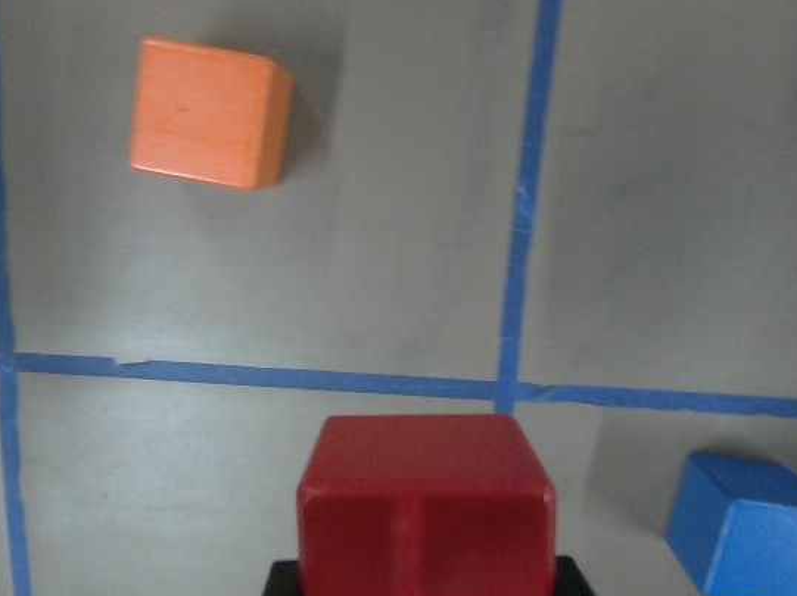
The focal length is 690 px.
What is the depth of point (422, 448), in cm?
15.3
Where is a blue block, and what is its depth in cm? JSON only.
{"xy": [752, 531], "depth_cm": 28.9}
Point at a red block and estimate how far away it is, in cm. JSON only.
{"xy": [427, 509], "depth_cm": 13.3}
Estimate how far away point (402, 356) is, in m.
0.33
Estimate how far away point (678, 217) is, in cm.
30.5
